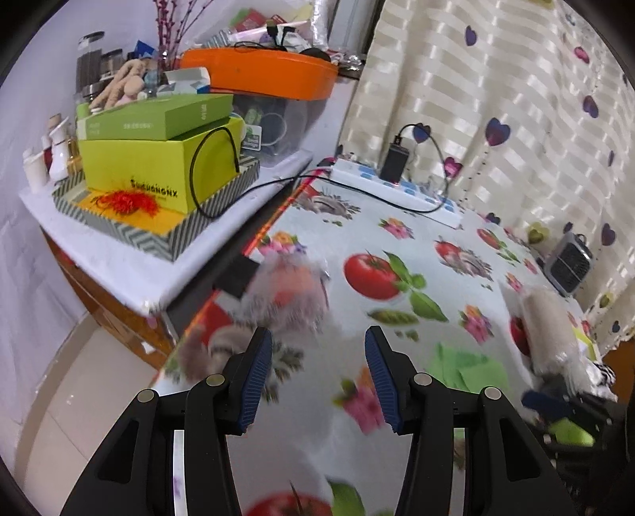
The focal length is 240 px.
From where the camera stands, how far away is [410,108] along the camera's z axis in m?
0.385

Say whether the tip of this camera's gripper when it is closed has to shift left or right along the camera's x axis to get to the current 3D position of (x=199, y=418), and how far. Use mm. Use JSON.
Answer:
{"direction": "left", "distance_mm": 35}

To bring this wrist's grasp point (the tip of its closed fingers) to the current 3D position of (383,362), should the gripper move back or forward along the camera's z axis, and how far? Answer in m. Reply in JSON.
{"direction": "back", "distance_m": 0.042}

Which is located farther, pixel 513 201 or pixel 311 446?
pixel 513 201

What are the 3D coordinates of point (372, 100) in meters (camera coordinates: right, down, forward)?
(0.116, -0.355, 0.414)

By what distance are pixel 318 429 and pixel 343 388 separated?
0.038 meters

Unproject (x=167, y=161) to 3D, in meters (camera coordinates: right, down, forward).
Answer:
(-0.171, -0.123, 0.221)

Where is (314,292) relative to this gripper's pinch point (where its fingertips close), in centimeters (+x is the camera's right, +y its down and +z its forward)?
(-0.1, -1.6, 6.9)

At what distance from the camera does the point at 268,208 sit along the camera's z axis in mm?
361

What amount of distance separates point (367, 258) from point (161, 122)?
0.285m

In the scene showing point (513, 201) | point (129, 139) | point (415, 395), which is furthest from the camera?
point (513, 201)

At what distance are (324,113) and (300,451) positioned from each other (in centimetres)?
58.6

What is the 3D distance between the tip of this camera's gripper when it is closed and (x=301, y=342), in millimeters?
66

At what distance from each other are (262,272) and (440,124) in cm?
46.0

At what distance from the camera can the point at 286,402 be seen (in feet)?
0.507

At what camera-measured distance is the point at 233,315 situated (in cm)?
19.5

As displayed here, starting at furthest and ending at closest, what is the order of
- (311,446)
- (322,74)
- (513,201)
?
(513,201) → (322,74) → (311,446)

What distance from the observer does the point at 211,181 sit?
0.292 metres

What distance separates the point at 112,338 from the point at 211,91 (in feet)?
3.088

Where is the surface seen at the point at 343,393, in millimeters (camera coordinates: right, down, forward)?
(20, 93, 167)

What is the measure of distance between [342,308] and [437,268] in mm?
161

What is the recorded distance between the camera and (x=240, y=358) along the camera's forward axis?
92mm

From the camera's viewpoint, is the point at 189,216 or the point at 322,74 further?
the point at 322,74

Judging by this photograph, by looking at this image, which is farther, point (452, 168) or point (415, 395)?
point (452, 168)

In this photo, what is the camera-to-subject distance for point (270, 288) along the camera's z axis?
0.206 meters

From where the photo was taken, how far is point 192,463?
0.040 metres

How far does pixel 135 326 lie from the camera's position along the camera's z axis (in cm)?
40.1
